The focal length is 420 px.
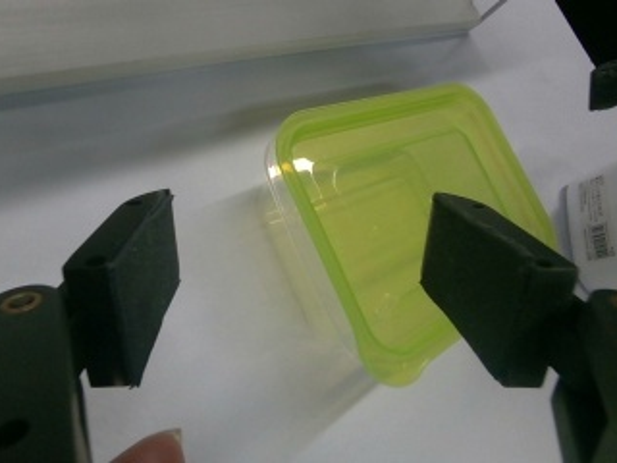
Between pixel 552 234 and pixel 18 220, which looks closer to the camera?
pixel 18 220

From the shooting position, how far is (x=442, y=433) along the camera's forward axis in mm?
219

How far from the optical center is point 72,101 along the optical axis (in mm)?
173

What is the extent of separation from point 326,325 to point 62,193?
0.131 metres

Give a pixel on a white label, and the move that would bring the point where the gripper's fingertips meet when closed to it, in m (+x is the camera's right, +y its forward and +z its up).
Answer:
(594, 213), offset (0.211, 0.212, 0.009)

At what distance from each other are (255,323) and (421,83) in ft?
0.716

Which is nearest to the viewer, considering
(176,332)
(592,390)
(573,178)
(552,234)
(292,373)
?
(592,390)

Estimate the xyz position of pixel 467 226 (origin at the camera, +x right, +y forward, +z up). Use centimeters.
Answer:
(3.5, 9.5, 0.1)

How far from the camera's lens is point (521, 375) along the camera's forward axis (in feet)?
0.278

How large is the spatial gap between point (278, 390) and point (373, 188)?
122 millimetres

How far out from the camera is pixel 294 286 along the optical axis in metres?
0.202

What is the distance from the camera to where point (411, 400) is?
0.216 meters

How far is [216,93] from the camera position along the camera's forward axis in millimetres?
214

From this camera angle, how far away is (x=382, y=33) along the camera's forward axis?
0.284m

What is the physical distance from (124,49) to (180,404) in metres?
0.153

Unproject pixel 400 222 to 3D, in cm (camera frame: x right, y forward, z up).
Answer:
(5.2, 24.5, 0.5)

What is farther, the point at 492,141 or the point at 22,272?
the point at 492,141

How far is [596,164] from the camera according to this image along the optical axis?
1.337 feet
